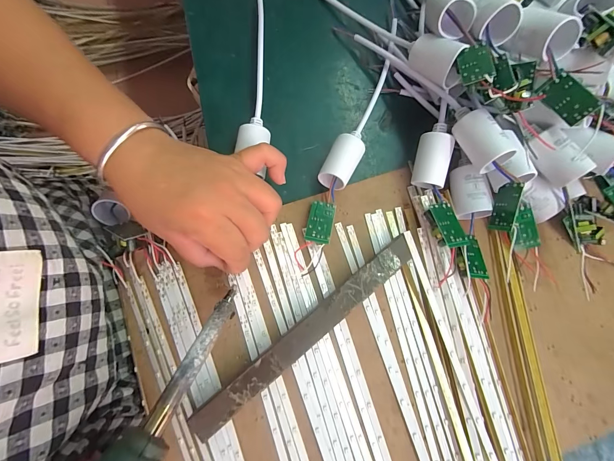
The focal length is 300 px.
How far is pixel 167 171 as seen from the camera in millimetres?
193

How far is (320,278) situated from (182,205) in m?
0.12

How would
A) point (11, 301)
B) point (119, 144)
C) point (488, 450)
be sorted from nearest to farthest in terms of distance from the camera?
point (11, 301) < point (119, 144) < point (488, 450)

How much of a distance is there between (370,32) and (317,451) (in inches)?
14.58

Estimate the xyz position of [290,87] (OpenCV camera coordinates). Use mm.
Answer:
(-17, -139, 289)

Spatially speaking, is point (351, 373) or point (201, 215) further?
point (351, 373)

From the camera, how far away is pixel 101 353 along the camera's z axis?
19.8 centimetres

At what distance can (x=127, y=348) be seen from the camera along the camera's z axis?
0.25m

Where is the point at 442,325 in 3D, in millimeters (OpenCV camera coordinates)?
(108, 76, 237)

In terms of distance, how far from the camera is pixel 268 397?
23.2 cm

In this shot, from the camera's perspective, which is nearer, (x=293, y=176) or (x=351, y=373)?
(x=351, y=373)

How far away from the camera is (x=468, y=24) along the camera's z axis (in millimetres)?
225

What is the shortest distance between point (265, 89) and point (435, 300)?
0.25m

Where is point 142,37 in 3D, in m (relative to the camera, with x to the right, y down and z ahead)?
(-0.576, -0.672, 1.035)

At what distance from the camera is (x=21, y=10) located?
208 mm

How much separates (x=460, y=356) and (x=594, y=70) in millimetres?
224

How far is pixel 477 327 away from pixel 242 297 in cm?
19.2

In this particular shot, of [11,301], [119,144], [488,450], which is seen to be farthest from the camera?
[488,450]

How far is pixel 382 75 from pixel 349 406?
11.44 inches

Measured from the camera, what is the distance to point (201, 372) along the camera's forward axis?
23.3 centimetres

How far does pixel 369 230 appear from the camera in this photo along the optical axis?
0.858ft

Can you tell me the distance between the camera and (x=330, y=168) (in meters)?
0.24
